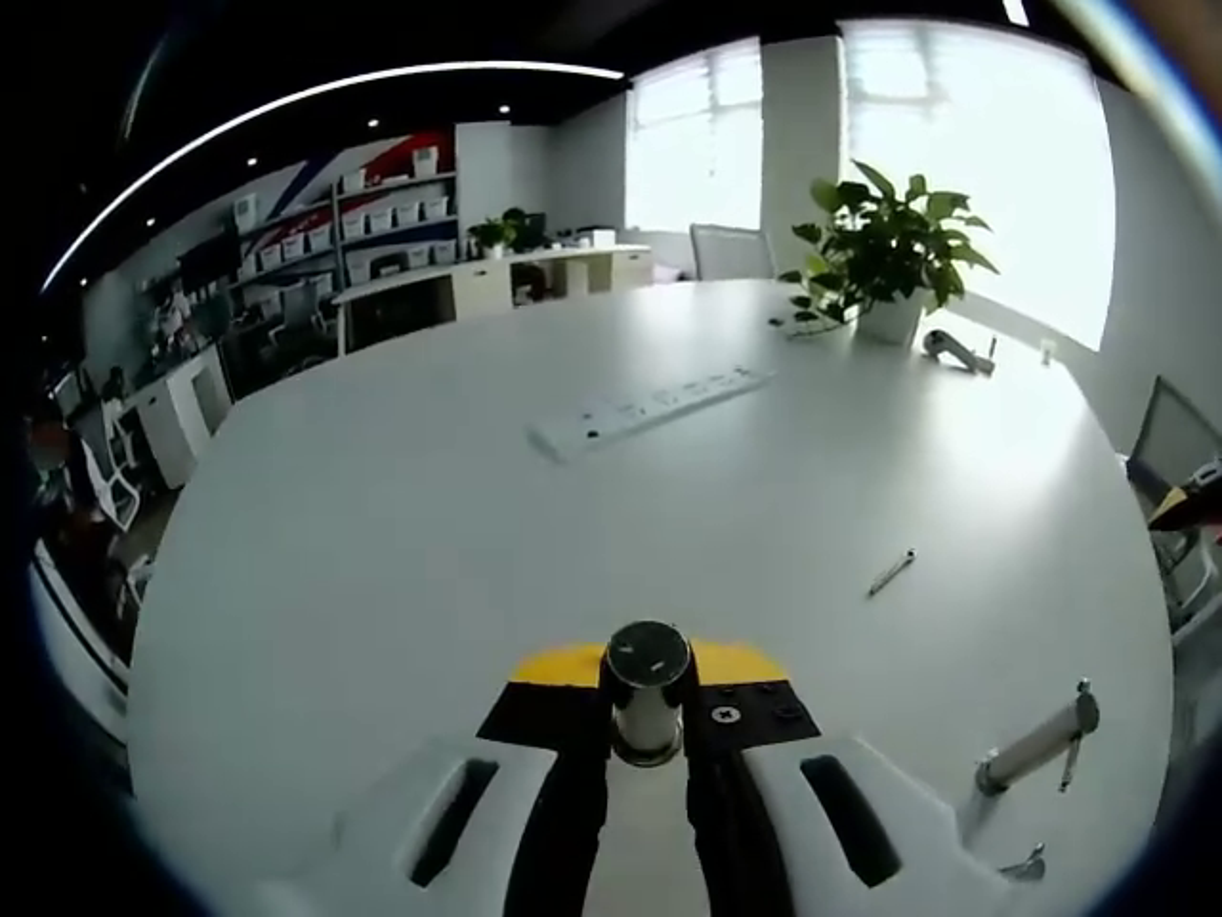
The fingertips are 0.057 meters off the table.
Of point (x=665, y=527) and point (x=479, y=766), point (x=479, y=766) is higher.
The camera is 0.171 meters above the table.
